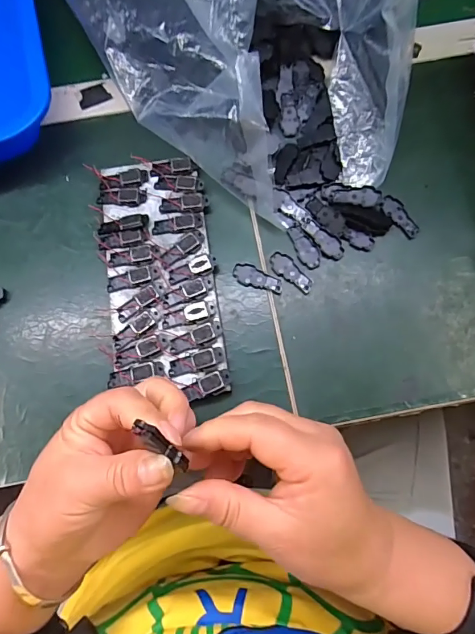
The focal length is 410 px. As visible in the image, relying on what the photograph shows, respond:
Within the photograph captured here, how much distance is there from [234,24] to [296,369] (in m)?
0.229

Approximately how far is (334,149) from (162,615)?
35.9 cm

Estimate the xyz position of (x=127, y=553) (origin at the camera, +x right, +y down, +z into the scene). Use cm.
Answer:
(-9.8, 21.1, 37.1)

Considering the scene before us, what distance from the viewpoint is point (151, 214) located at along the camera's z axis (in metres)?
0.329

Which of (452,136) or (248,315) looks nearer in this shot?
(248,315)

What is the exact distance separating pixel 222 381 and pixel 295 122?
9.14 inches

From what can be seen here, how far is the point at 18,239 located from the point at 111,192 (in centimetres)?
8.3

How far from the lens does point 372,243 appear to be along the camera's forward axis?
1.060 ft

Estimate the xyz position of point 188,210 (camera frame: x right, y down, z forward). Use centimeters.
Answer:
(-3.9, -8.4, 32.6)

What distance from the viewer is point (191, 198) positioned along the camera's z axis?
0.327m

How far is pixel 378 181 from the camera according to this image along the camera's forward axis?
0.333 meters

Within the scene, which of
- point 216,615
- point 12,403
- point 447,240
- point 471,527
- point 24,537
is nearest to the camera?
point 24,537

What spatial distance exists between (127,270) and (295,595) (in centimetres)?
25.4

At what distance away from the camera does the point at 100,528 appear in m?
0.226

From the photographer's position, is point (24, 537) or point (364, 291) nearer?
point (24, 537)

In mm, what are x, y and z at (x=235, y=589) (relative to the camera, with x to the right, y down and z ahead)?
(-1, 179, 272)

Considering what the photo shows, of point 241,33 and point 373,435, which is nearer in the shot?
point 241,33

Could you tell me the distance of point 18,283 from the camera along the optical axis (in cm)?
32.1

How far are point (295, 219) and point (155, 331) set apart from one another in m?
0.140

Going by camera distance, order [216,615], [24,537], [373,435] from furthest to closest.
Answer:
[373,435] > [216,615] > [24,537]

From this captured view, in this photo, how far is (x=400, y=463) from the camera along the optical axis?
435mm

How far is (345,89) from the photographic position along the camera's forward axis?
33.3 centimetres

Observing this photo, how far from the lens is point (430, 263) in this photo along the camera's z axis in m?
0.320
